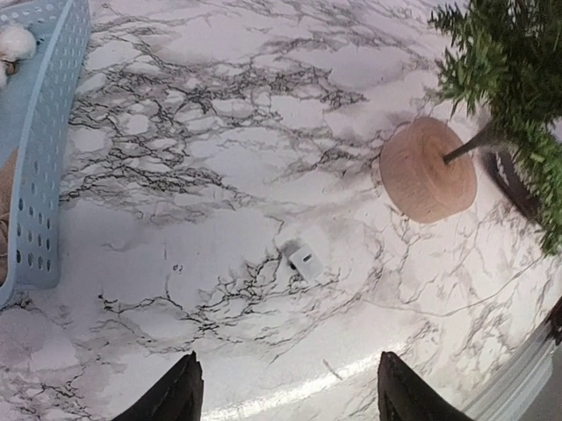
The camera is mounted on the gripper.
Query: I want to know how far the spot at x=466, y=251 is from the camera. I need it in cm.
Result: About 32 cm from the camera.
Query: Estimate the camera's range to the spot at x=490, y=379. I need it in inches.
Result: Depth: 11 in.
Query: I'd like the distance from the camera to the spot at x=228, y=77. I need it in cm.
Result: Depth: 27 cm.
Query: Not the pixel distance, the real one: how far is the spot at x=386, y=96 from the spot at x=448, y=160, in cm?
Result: It's about 13 cm.
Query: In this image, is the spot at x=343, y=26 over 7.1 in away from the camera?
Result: Yes.
